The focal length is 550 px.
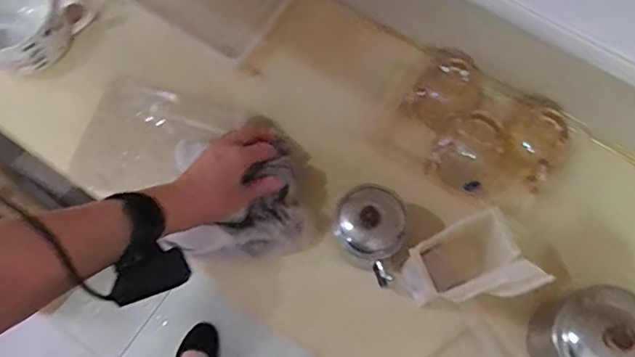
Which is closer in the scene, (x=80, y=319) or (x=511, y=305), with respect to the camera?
(x=511, y=305)

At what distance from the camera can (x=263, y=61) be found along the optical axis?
73.4cm

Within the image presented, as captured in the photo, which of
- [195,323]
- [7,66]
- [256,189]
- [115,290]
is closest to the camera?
[115,290]

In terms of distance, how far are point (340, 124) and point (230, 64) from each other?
0.169 meters

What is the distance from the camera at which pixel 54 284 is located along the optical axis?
413 mm

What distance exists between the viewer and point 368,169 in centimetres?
68.3

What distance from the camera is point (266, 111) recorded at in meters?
0.736

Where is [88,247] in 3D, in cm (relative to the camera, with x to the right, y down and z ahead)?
(-19.1, 5.8, 45.6)

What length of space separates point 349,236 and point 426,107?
0.188 meters

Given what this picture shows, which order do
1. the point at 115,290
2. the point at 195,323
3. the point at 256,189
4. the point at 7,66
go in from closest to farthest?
the point at 115,290 → the point at 256,189 → the point at 7,66 → the point at 195,323

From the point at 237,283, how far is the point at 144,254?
6.71 inches

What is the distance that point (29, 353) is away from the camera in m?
1.379

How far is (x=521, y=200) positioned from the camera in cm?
63.5

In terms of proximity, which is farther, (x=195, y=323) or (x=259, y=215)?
(x=195, y=323)

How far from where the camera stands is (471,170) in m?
0.617

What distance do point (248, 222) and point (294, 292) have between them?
0.324 feet

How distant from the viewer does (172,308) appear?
1.367m

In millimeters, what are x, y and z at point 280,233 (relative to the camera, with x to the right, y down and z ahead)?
(-43, 64, 636)

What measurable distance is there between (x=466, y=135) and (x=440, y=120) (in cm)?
3.5

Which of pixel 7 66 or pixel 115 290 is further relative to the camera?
pixel 7 66

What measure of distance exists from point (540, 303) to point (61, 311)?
1216 mm

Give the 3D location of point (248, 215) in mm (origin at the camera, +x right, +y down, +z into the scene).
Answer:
(-78, 42, 623)

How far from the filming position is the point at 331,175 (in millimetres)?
702
